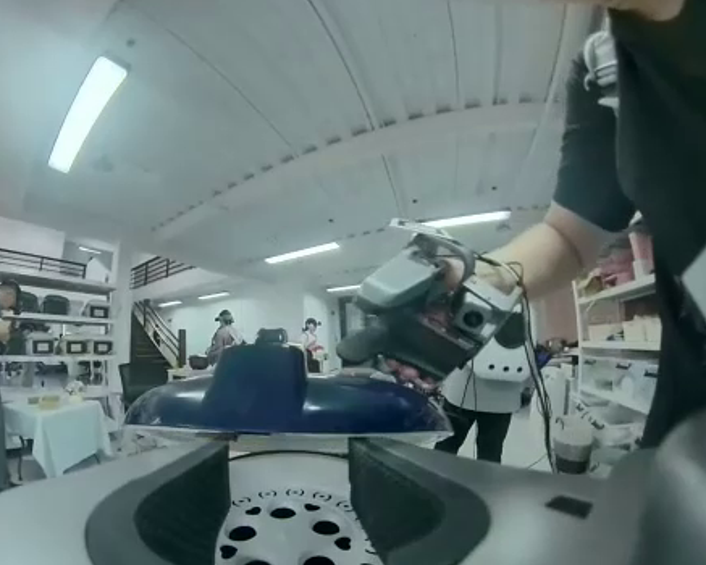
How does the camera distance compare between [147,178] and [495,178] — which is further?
[495,178]

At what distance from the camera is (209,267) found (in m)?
4.037

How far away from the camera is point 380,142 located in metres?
2.127

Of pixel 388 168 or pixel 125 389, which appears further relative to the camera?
pixel 388 168

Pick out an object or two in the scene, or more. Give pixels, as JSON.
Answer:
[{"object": "round perforated plate", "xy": [289, 541]}]

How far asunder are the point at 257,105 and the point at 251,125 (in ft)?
0.700

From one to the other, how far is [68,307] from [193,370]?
1923mm

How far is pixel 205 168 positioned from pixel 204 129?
52.1 centimetres

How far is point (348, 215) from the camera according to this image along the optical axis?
11.673 ft

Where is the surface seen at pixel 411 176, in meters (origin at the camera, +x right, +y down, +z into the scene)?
(0.692, -1.216, 2.839)

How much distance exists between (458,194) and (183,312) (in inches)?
229.96

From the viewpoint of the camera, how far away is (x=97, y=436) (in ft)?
3.321

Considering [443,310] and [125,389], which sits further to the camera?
[125,389]

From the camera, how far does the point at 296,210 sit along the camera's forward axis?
322.7 cm

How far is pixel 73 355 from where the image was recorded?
139.3 cm

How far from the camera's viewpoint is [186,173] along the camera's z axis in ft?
6.879

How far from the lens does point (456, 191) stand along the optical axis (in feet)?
10.369

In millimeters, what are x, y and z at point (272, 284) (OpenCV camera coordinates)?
(-1716, 23, 5055)
